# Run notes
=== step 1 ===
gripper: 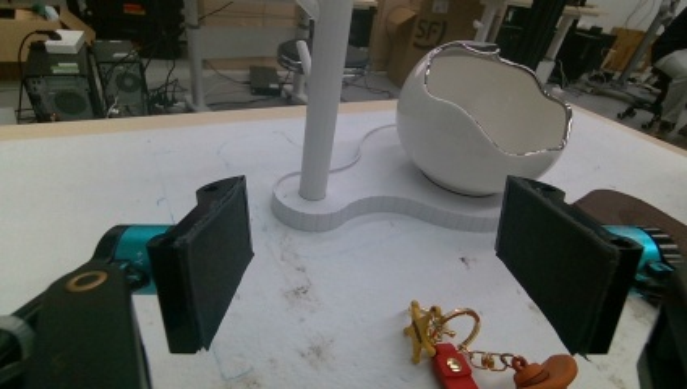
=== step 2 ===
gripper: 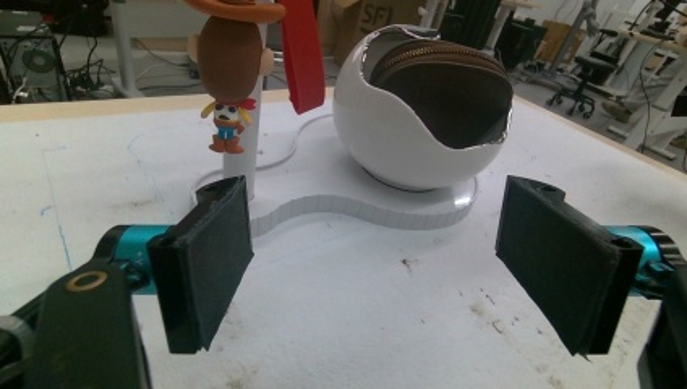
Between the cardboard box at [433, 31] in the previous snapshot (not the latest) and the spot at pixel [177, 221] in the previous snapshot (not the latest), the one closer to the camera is the spot at pixel [177, 221] in the previous snapshot (not the latest).
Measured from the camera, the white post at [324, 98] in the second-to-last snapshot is 21.9cm away.
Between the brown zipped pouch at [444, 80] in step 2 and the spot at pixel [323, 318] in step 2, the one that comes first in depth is the spot at pixel [323, 318] in step 2.
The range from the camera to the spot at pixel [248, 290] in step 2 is 19.0cm.
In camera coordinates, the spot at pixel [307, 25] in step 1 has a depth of 187.6cm.
